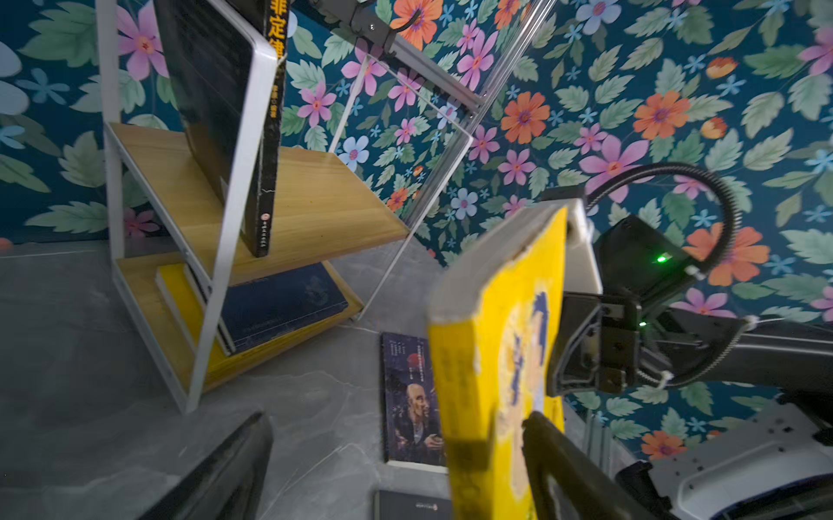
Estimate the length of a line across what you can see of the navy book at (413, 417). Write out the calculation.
True span: about 20.7 cm
Opposite edges: (409, 336), (416, 468)
Apparent span = sqrt((416 - 409)^2 + (468 - 336)^2) = 132 px
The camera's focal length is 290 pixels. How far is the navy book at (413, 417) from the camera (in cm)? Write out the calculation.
Depth = focal length * true span / apparent span = 290 * 20.7 / 132 = 45.5 cm
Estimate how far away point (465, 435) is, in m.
0.075
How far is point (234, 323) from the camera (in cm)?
34.5
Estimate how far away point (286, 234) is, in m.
0.291
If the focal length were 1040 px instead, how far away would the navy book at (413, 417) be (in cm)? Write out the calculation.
Depth = focal length * true span / apparent span = 1040 * 20.7 / 132 = 163.1 cm
